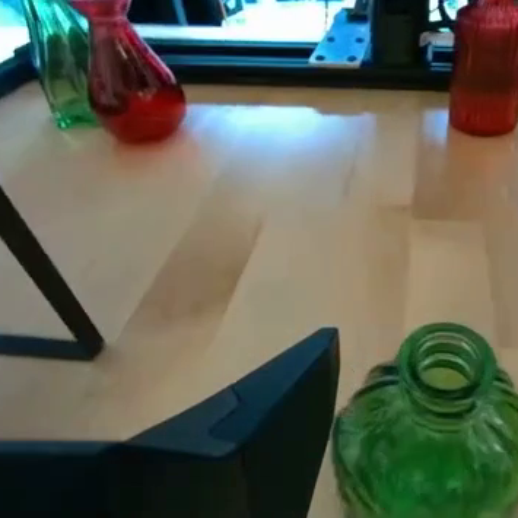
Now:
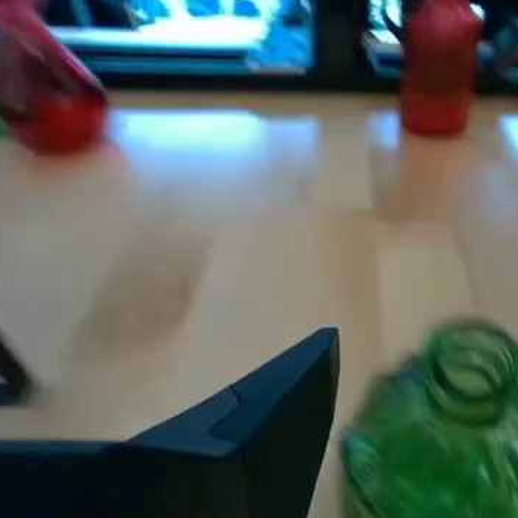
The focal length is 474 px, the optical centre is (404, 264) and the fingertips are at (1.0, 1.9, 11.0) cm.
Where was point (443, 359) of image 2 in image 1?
[418, 357]
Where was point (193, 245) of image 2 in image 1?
[244, 234]
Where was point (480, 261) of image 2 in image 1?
[507, 262]
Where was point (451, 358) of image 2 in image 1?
[426, 356]
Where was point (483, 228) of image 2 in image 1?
[517, 229]
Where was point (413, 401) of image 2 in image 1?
[394, 394]
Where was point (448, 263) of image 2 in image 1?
[475, 262]
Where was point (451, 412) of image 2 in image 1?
[423, 406]
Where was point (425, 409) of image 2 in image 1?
[402, 402]
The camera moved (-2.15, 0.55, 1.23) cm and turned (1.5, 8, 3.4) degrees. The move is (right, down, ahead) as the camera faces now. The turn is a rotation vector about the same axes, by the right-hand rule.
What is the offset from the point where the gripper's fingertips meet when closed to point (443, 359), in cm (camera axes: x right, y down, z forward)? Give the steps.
In image 1: (418, 357)
Lens distortion: small
With the camera's turn undone = (418, 357) rotated by (-1.5, -8, -3.4) degrees = (357, 371)
Shift in x = 357 - 443 = -86 px
Pixels from centre = 357 - 404 = -47 px
Depth = (focal length * move right - pixels from centre * move ahead) / shift = (474 * (-2.15) - (-47) * 1.23) / (-86) = (-1019.1 - (-57.81)) / (-86) = -961.29 / (-86) = 11.2 cm
Right of the camera = (x - centre x) * depth / focal length = (443 - 404) * 11.2 / 474 = 0.9 cm
Down from the camera = (y - centre y) * depth / focal length = (359 - 264) * 11.2 / 474 = 2.2 cm
From the fingertips = (right, down, depth) - fingertips = (0.9, 2.2, 11.2) - (1.0, 1.9, 11.0) = (-0.1, 0.3, 0.2) cm
Would closing now pinch that exact spot? yes
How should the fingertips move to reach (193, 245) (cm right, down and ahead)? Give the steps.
In image 1: (244, 234)
Lens distortion: small
With the camera's turn undone = (244, 234) rotated by (-1.5, -8, -3.4) degrees = (165, 257)
Shift in x = 165 - 193 = -28 px
Pixels from centre = 165 - 404 = -239 px
Depth = (focal length * move right - pixels from centre * move ahead) / shift = (474 * (-2.15) - (-239) * 1.23) / (-28) = (-1019.1 - (-293.97)) / (-28) = -725.13 / (-28) = 25.9 cm
Right of the camera = (x - centre x) * depth / focal length = (193 - 404) * 25.9 / 474 = -11.5 cm
Down from the camera = (y - centre y) * depth / focal length = (245 - 264) * 25.9 / 474 = -1.0 cm
From the fingertips = (right, down, depth) - fingertips = (-11.5, -1.0, 25.9) - (1.0, 1.9, 11.0) = (-12.5, -2.9, 14.9) cm
Would closing now pinch that exact spot? no
